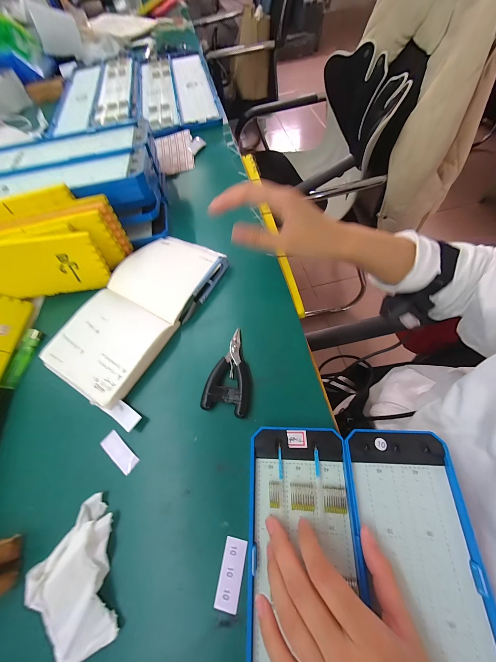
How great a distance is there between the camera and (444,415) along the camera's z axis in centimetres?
25.3

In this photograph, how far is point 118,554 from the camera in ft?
0.695

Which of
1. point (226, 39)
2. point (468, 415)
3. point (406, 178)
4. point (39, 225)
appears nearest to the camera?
point (468, 415)

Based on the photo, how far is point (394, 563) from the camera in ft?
0.592

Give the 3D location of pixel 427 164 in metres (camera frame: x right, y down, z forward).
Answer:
(0.431, -0.400, 0.562)

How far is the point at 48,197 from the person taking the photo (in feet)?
1.021

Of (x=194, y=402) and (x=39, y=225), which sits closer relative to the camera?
(x=194, y=402)

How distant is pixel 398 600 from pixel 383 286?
29.0 cm

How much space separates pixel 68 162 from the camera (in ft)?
1.213

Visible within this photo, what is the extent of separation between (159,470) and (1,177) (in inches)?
19.38

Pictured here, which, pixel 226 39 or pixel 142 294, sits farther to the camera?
pixel 226 39

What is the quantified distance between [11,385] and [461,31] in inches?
38.11

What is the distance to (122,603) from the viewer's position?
0.195m

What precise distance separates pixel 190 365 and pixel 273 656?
0.225 metres

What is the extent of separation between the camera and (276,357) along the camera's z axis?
0.894ft

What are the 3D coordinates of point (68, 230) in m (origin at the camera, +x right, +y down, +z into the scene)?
(-0.228, -0.128, 0.298)

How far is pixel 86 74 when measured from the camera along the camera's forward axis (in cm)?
67.7

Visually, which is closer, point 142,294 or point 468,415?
point 468,415

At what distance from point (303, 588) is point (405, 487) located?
0.117 meters

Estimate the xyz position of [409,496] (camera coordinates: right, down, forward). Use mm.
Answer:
(140, 144, 203)

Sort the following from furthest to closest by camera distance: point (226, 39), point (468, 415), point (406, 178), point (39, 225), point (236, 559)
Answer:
1. point (226, 39)
2. point (406, 178)
3. point (39, 225)
4. point (468, 415)
5. point (236, 559)

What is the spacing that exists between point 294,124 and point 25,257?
2713mm

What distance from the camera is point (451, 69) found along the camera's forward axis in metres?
0.464
